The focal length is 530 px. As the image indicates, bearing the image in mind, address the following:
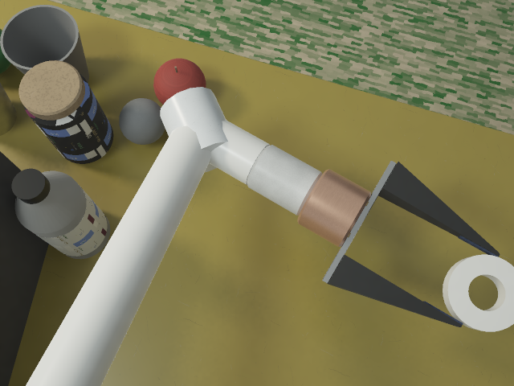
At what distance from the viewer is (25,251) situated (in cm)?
57.1

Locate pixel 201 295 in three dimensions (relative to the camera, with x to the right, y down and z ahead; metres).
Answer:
(-0.063, 0.118, 0.609)

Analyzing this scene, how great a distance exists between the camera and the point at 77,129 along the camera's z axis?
0.581m

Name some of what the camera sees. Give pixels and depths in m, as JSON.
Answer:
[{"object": "cup", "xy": [42, 39], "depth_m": 0.674}]

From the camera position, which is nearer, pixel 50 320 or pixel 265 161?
pixel 265 161

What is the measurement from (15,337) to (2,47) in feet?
1.078

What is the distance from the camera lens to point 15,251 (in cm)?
54.9

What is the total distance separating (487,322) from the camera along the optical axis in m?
0.466

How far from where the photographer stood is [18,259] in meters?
0.559

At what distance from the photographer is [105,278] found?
0.398 meters

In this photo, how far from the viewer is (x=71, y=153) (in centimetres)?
62.9

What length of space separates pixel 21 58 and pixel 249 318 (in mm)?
421

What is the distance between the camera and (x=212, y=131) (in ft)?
1.652

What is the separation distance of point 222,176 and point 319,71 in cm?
113.9

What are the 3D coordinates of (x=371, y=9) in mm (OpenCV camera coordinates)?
(387, -620, 1793)

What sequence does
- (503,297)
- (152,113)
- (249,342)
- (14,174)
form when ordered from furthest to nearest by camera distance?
(152,113) > (249,342) > (14,174) > (503,297)

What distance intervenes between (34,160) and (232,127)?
0.969 feet

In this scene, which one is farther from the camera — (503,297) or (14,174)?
(14,174)
